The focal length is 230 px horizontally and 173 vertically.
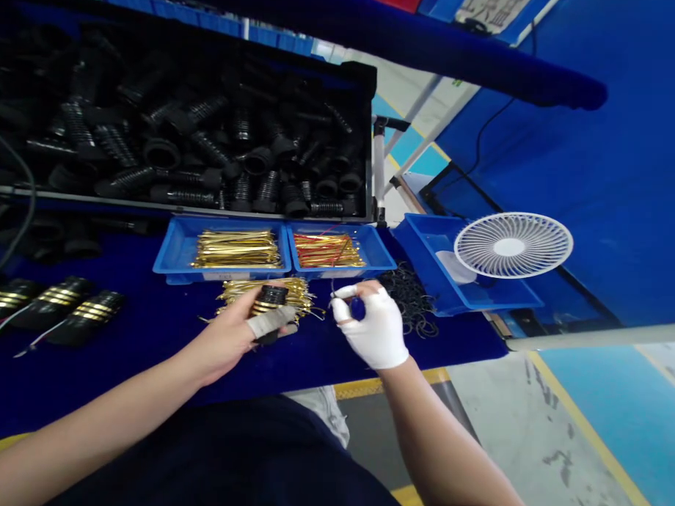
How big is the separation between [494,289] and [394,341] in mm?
397

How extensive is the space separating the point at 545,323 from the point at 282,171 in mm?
659

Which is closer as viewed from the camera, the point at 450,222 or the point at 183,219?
the point at 183,219

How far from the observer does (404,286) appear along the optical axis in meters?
0.476

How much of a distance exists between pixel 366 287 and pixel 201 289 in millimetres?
282

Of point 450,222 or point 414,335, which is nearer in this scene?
point 414,335

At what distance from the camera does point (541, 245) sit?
42.1cm

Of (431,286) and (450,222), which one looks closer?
(431,286)

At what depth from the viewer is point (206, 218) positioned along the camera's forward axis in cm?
39.3

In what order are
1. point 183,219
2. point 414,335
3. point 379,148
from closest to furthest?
point 183,219
point 414,335
point 379,148

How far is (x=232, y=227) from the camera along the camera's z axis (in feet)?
1.380

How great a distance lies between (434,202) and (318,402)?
75.2cm

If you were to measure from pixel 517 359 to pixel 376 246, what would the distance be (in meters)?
1.949

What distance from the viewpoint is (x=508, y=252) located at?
42.9 cm

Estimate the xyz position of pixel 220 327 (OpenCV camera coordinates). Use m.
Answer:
(-0.124, 0.105, 0.228)

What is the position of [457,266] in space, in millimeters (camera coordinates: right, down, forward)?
(267, 41, 571)

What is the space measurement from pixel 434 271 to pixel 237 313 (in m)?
0.394

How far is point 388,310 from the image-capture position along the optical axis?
0.943 feet

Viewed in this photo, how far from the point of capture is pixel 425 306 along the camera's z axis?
0.491m

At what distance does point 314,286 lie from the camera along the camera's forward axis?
43.6 cm

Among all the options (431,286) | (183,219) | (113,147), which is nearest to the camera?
(113,147)

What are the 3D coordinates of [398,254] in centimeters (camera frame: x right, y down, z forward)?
(13.9, 0.5, 56.8)

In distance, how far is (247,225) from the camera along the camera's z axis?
1.393 ft
